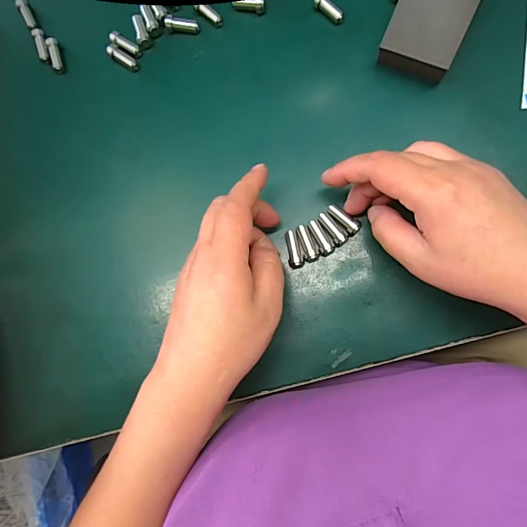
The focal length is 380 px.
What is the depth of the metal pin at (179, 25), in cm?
31.0
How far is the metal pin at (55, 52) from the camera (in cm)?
32.0
